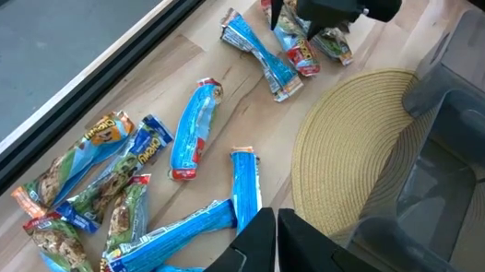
- Suppose a robot drags the wrapper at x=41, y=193 a little to the right. Relative to the image, is that away from the centre or toward the centre?
= toward the centre
- Moving the wrapper away from the photo's centre by pulling: which side is the puller on, right or left?
= left
